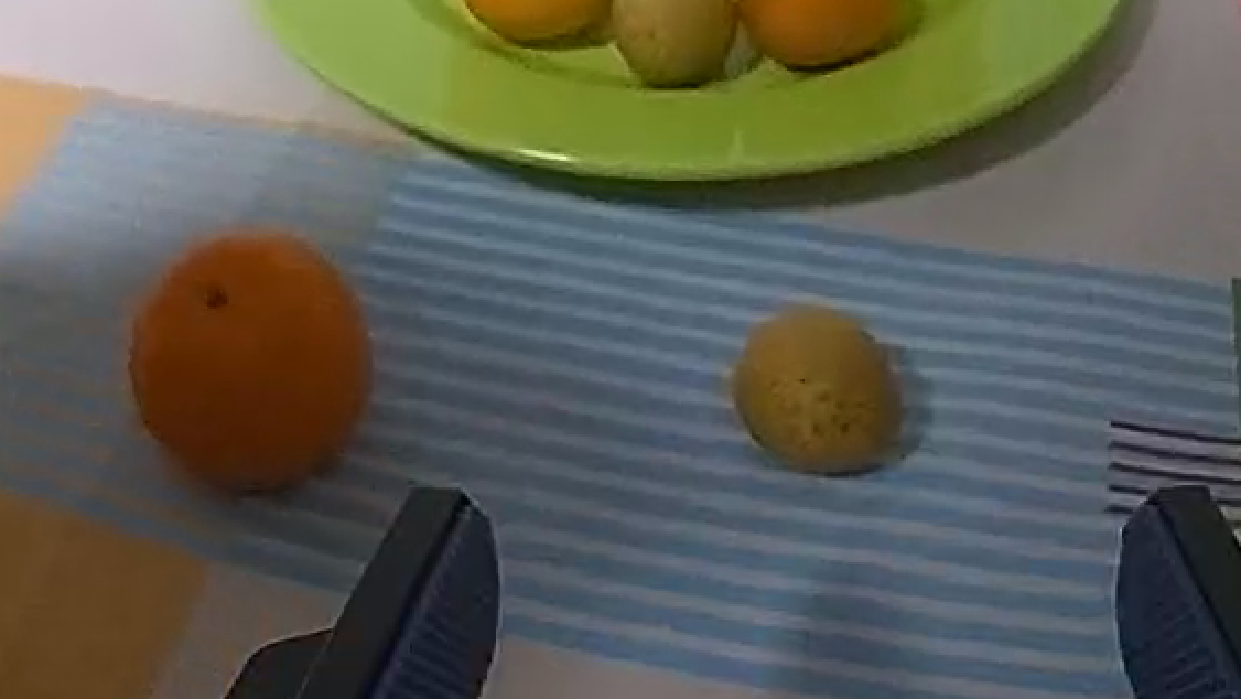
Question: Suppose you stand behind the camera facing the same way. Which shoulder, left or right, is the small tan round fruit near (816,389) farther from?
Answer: Left

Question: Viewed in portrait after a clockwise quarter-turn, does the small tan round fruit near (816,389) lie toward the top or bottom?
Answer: Bottom

